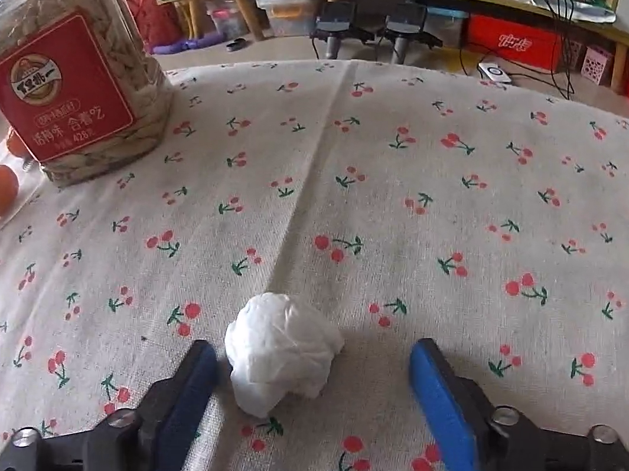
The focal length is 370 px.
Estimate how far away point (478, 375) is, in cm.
11.1
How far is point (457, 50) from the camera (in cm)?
82.8
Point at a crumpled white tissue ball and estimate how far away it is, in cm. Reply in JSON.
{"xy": [279, 357], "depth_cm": 9.9}
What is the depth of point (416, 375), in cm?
10.8
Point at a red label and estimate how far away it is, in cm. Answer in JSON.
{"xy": [69, 78], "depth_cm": 13.7}
